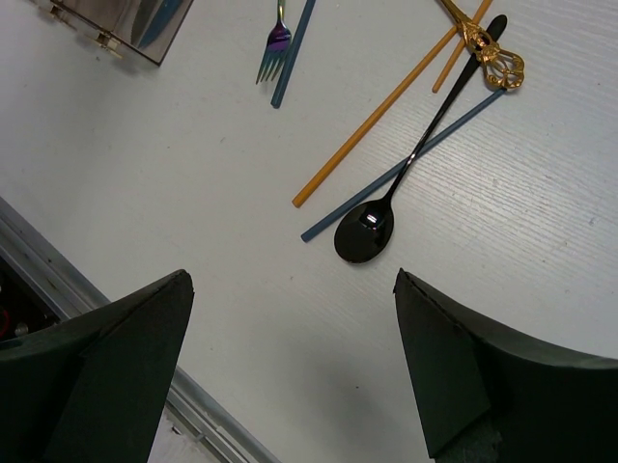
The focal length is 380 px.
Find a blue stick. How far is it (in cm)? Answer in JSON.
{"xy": [460, 122], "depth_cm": 27.7}
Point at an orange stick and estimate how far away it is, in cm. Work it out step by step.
Position in the image: (402, 87)
Edge pixels: (294, 205), (456, 27)
Span in pixels = √((456 - 294)² + (205 - 27)²) = 241 px
Actual span ≈ 18.3 cm
Depth = focal length · actual span / span in pixels = 380 · 18.3 / 241 = 28.9 cm
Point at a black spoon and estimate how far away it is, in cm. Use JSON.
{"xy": [363, 231], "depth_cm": 27.8}
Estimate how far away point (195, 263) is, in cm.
35.5
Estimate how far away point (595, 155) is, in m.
0.246
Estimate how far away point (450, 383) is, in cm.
9.3
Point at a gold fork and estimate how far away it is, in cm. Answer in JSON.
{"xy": [503, 67], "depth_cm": 26.8}
